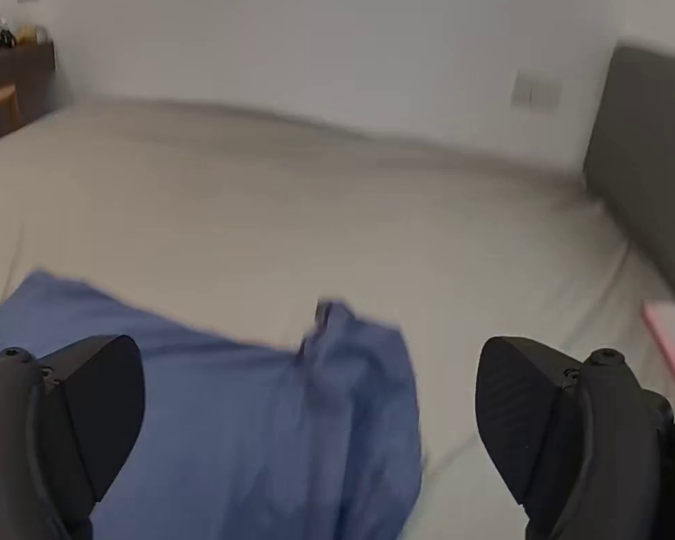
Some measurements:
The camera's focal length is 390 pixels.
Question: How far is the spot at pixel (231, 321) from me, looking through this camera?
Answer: 583 mm

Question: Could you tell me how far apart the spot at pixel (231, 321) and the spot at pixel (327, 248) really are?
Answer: 253 mm

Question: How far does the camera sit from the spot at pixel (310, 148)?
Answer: 1124 mm

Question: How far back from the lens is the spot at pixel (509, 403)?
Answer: 99 mm

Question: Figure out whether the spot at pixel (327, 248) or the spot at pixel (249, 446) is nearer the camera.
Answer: The spot at pixel (249, 446)

